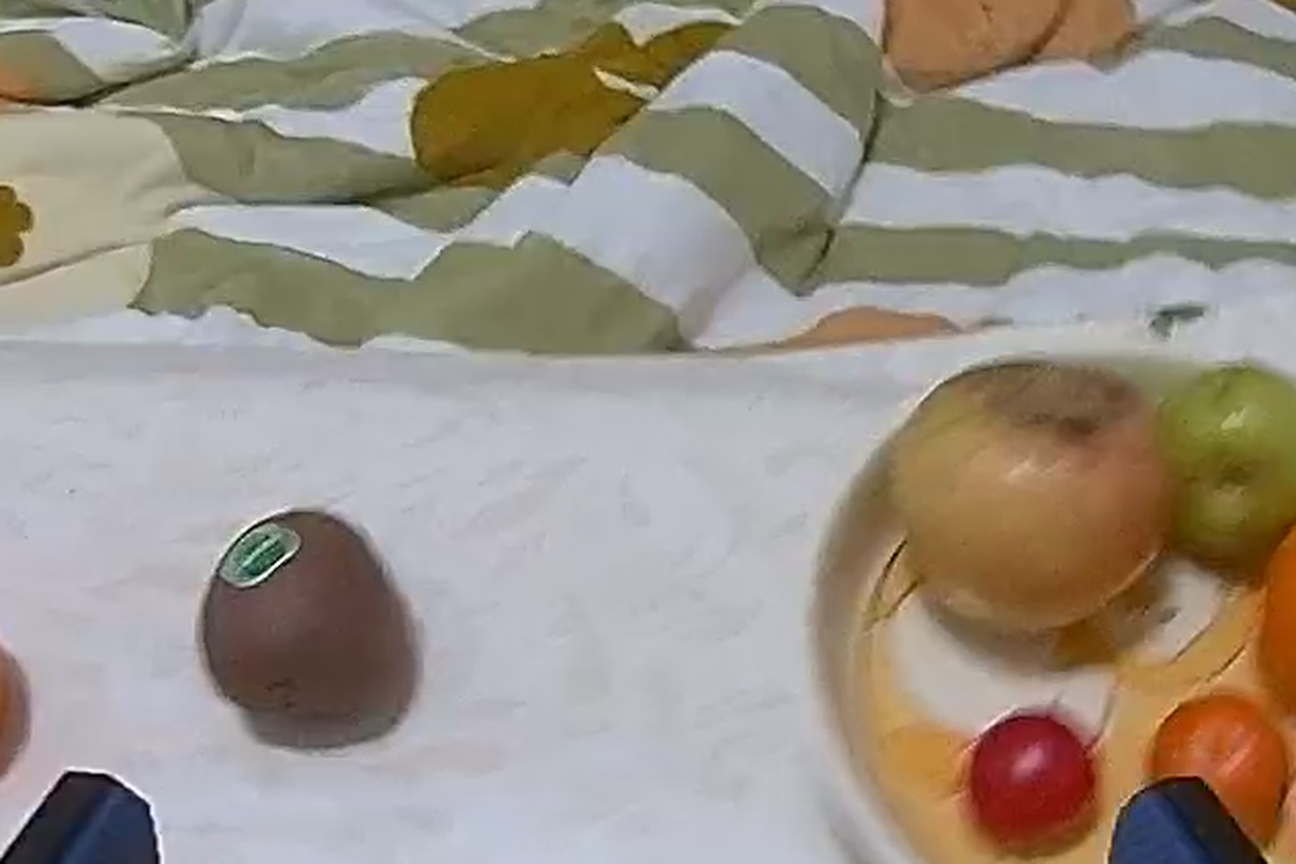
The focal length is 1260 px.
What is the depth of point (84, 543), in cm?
37.7
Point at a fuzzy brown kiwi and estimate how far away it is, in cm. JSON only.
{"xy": [306, 617], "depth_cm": 30.8}
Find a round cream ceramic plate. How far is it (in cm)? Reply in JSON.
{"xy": [879, 817], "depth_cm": 26.8}
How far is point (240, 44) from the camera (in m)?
0.907
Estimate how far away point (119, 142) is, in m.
0.785
